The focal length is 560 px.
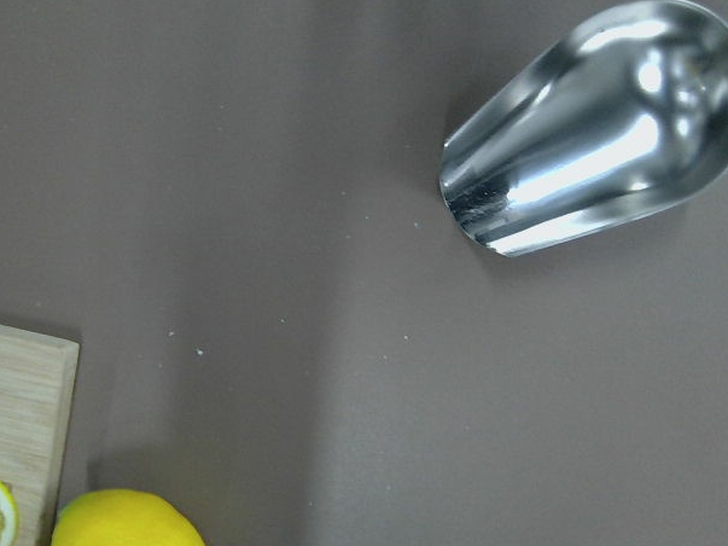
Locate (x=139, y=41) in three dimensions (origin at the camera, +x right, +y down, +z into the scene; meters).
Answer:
(-0.127, -0.131, 0.313)

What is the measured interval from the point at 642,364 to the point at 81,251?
32.6 cm

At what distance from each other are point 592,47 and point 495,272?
4.83 inches

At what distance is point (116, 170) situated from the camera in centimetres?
32.0

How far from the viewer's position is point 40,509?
32.4 centimetres

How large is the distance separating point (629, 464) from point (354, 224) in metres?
0.205

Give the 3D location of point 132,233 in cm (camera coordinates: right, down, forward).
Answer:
(-13.4, -2.3, 32.2)

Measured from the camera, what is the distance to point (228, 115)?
313mm

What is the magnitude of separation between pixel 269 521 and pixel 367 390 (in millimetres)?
98

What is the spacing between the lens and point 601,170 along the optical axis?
0.282 meters

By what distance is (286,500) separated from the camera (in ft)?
1.078

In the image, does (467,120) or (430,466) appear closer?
(467,120)

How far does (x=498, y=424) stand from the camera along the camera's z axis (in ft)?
1.044

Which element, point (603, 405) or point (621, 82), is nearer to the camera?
point (621, 82)

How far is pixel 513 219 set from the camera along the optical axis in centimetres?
29.5

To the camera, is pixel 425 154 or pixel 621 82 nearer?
pixel 621 82

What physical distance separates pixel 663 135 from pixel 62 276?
1.104 ft

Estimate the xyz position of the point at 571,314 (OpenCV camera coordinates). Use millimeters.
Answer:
(115, 23, 312)

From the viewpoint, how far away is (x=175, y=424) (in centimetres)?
32.9

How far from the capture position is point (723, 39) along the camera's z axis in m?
0.254

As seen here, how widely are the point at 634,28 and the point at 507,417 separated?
21.1 cm
